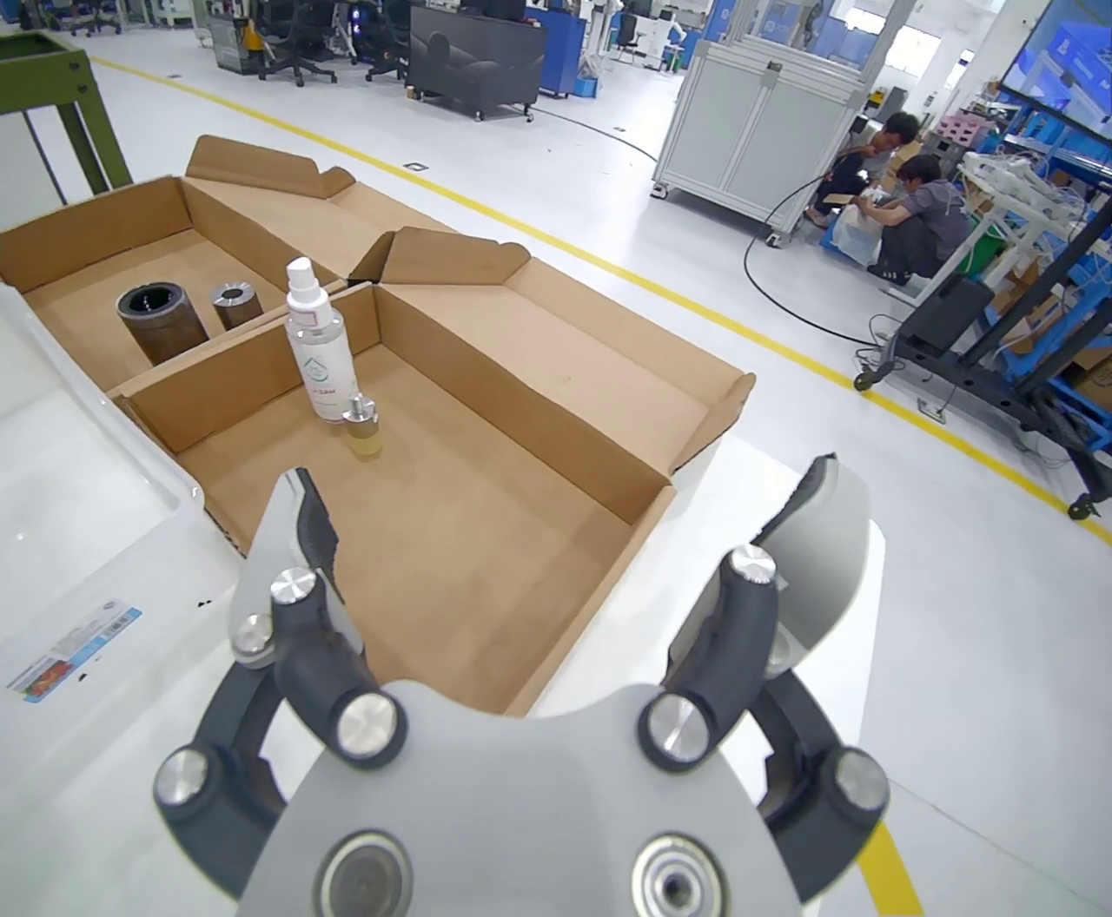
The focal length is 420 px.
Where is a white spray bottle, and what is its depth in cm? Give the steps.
Pixel: (317, 346)
Opposite edges: (292, 349), (346, 331)
Span in the image = √((346 − 292)² + (349 − 331)²) = 57 px
Actual span ≈ 4.0 cm
Distance from the camera = focal length × actual span ÷ span in the image = 420 × 4.0 ÷ 57 = 29.5 cm
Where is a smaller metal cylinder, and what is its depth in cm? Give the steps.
Pixel: (236, 305)
Opposite edges: (216, 312), (256, 293)
Span in the image = √((256 − 216)² + (312 − 293)²) = 44 px
Actual span ≈ 3.9 cm
Distance from the camera = focal length × actual span ÷ span in the image = 420 × 3.9 ÷ 44 = 37.2 cm
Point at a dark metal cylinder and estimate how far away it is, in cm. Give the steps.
Pixel: (162, 323)
Opposite edges: (131, 334), (191, 303)
Span in the image = √((191 − 131)² + (334 − 303)²) = 68 px
Actual span ≈ 5.2 cm
Distance from the camera = focal length × actual span ÷ span in the image = 420 × 5.2 ÷ 68 = 32.1 cm
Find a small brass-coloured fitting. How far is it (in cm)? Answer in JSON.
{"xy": [364, 428], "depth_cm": 32.7}
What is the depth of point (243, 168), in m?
0.522
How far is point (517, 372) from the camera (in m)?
0.353
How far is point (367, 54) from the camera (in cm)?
358.9
